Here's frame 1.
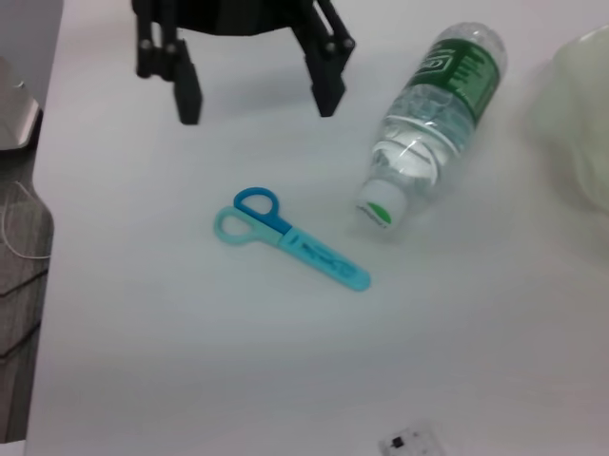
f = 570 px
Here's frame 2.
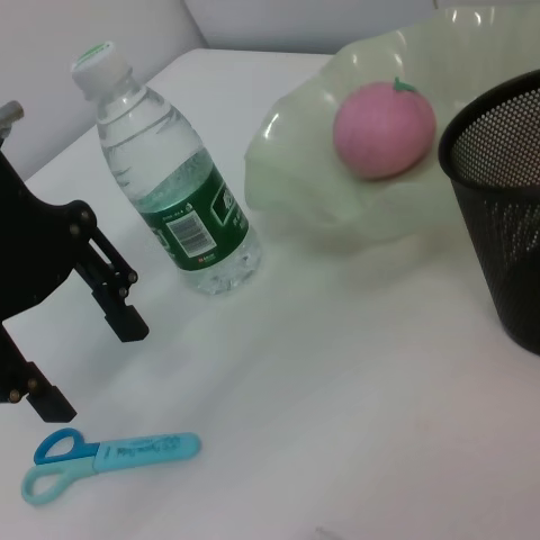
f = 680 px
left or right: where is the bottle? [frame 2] Left
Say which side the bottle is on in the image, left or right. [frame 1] Right
